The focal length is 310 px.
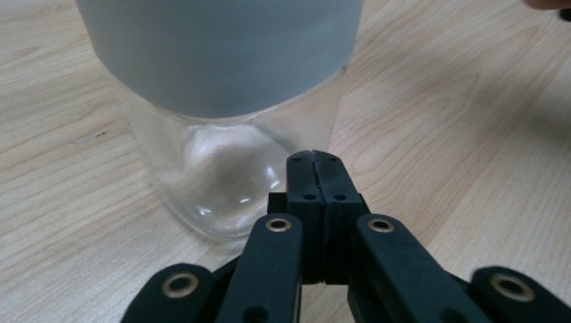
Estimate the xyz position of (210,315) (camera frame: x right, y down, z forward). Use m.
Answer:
(-0.014, 0.029, 0.058)

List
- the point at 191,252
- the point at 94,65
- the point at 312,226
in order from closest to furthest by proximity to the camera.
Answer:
the point at 312,226 < the point at 191,252 < the point at 94,65

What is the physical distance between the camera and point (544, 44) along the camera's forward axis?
0.406 metres

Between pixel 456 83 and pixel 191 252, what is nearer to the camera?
pixel 191 252

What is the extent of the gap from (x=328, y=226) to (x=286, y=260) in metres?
0.025

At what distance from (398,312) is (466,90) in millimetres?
348

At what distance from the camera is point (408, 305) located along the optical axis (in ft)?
0.171

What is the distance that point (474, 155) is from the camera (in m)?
0.279

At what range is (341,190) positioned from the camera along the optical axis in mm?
92

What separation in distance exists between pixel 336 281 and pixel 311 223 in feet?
0.062

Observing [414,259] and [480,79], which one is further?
[480,79]

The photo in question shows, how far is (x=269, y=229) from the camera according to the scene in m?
0.074

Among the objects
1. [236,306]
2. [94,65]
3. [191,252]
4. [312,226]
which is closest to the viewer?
[236,306]

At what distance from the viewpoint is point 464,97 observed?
1.078ft

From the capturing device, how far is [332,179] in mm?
100

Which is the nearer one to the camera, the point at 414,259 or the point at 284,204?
the point at 414,259

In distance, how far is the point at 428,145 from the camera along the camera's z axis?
0.281 meters

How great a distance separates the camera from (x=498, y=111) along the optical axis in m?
0.322

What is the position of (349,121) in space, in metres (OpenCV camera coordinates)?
(0.060, -0.038, 0.286)

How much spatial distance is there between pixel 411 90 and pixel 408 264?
0.298 m

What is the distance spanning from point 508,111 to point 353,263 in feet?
1.098

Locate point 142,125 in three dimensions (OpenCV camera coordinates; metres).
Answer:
(-0.116, -0.029, 0.246)
